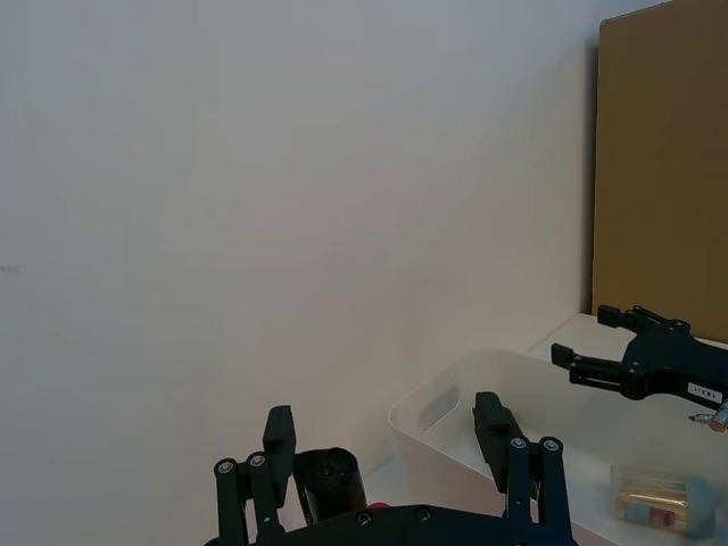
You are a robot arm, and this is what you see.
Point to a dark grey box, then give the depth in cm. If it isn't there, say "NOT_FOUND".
NOT_FOUND
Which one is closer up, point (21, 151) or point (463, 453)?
point (21, 151)
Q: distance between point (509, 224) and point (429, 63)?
roughly 27.9 centimeters
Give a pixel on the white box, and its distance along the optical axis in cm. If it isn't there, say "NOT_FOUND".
(455, 383), 56.1 centimeters
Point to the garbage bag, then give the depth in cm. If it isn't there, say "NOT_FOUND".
NOT_FOUND
